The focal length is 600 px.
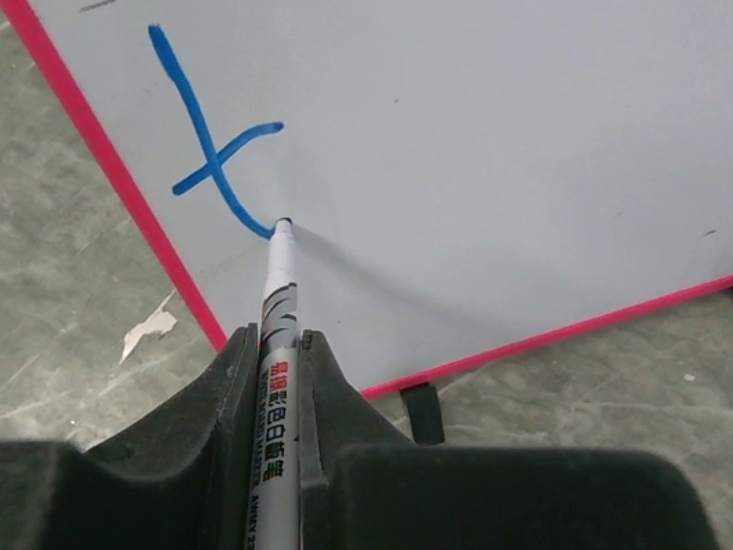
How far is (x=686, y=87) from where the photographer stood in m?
0.186

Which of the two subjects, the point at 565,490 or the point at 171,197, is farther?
the point at 171,197

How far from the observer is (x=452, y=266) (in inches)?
8.40

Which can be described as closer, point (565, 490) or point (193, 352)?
point (565, 490)

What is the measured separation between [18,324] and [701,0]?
0.989ft

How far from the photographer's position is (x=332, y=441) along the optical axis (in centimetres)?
7.8

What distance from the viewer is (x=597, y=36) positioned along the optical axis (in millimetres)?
166

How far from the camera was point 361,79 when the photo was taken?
156 millimetres

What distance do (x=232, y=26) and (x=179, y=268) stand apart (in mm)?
76

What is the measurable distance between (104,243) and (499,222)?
0.630 feet

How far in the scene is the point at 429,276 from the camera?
0.703 ft

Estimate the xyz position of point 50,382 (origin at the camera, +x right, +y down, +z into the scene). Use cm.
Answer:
(-15.4, 5.2, 27.6)

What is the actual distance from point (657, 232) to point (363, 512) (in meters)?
0.224

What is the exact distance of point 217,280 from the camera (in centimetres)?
18.9

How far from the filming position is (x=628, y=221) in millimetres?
220

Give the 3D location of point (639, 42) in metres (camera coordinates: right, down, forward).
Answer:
(0.074, -0.064, 0.171)

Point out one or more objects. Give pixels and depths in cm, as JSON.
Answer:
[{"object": "marker", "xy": [281, 286], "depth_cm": 15.7}, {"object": "whiteboard", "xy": [536, 105], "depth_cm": 17.6}]

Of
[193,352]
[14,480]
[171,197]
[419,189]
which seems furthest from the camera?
[193,352]
